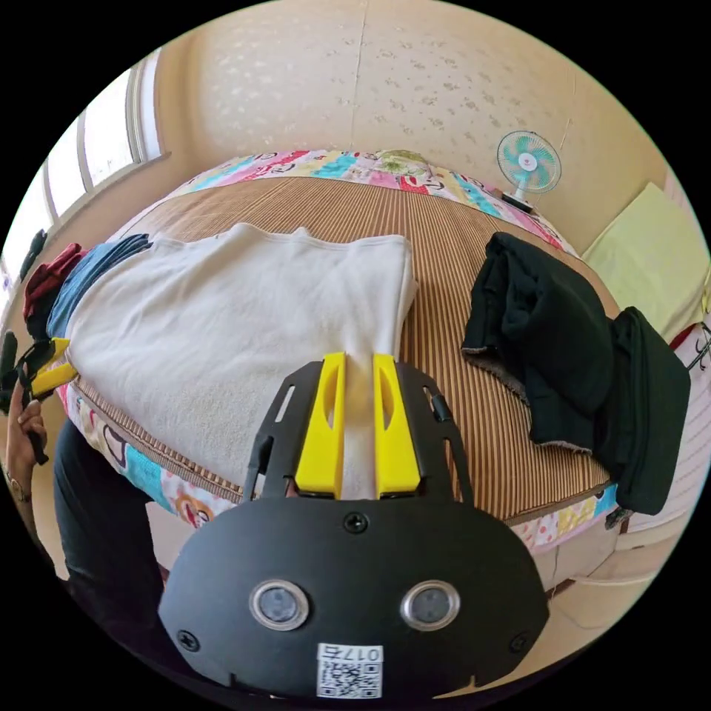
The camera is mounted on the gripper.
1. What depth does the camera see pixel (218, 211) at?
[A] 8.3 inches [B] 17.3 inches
[B] 17.3 inches
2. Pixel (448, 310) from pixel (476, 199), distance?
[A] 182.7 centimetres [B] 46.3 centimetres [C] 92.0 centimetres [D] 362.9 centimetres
[C] 92.0 centimetres
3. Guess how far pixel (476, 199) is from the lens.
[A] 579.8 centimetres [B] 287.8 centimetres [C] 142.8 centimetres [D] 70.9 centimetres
[D] 70.9 centimetres
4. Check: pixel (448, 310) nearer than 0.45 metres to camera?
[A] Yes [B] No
[A] Yes
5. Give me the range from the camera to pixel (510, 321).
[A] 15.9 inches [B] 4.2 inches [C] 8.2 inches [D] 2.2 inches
[C] 8.2 inches
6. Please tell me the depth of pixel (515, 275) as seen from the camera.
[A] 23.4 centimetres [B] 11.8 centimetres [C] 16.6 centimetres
[A] 23.4 centimetres
